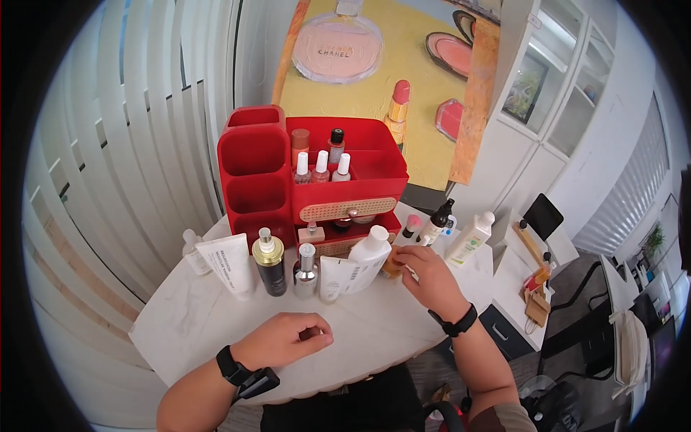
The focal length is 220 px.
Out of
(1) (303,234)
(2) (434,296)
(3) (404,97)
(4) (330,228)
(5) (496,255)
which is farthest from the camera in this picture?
(5) (496,255)

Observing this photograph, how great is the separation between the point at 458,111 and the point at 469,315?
915mm

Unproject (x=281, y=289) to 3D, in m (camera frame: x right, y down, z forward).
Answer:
(-0.138, 0.119, 0.357)

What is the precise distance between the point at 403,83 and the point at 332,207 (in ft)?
2.431

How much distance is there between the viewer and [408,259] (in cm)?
38.5

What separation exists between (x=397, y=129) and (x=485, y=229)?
0.605 meters

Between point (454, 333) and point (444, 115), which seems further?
point (444, 115)

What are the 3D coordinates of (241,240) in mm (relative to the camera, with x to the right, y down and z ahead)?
(-156, 25, 261)

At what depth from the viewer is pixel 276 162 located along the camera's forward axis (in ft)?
1.143

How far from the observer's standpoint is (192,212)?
63.6cm

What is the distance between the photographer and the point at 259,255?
11.20 inches

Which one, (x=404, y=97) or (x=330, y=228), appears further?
(x=404, y=97)

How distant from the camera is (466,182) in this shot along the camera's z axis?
3.499 ft

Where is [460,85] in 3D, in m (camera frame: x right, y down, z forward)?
(0.477, -0.652, 0.834)

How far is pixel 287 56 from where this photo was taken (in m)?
0.710

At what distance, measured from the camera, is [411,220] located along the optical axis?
0.518 m

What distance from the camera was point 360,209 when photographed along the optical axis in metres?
0.420

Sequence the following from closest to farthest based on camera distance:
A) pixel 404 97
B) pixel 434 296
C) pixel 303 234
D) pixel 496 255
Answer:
pixel 434 296
pixel 303 234
pixel 404 97
pixel 496 255

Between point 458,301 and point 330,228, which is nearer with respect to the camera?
point 458,301

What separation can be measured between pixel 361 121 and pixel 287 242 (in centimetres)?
32.0

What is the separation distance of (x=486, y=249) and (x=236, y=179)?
684 millimetres

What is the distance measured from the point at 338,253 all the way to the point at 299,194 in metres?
0.146

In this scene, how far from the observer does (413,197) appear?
0.898 m
